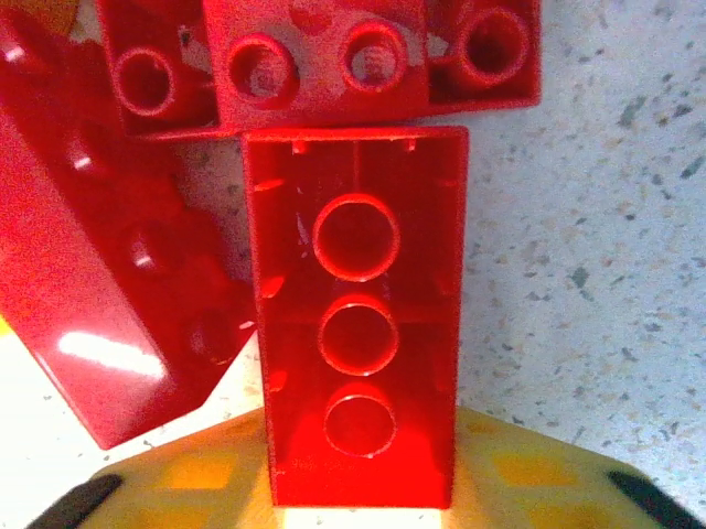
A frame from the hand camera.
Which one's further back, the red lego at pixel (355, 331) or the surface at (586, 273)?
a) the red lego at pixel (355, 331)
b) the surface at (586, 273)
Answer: b
